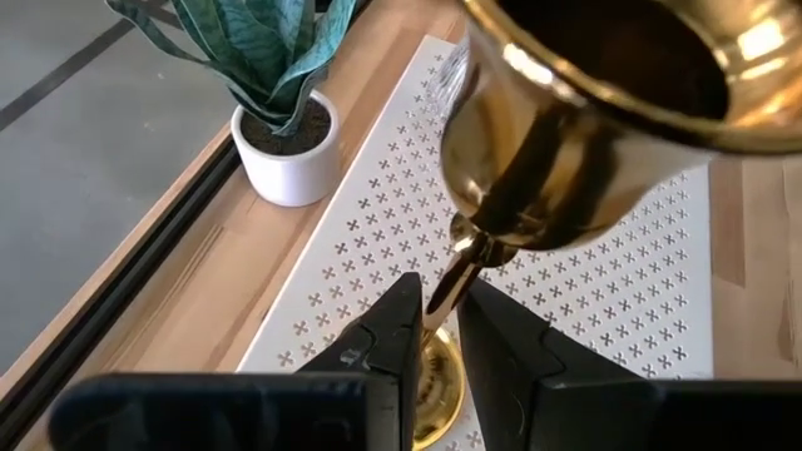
Question: Are the jaws nearer the gold holder near (441, 382) or the plant?
Answer: the gold holder

